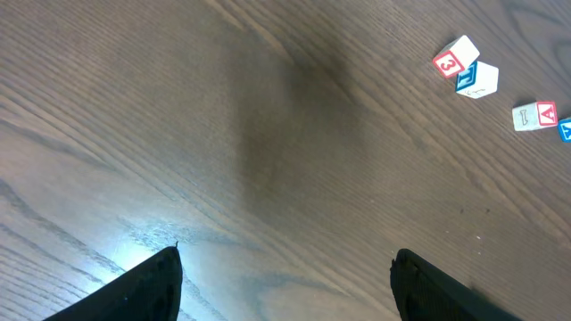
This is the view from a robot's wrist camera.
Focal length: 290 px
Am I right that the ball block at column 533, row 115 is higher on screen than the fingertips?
Yes.
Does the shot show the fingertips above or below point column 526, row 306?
Above.
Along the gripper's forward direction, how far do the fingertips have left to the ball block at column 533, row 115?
261 mm.
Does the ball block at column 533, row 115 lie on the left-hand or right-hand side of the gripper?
Right.
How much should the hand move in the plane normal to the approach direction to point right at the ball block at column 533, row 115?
294 mm to the right / 29 mm down.
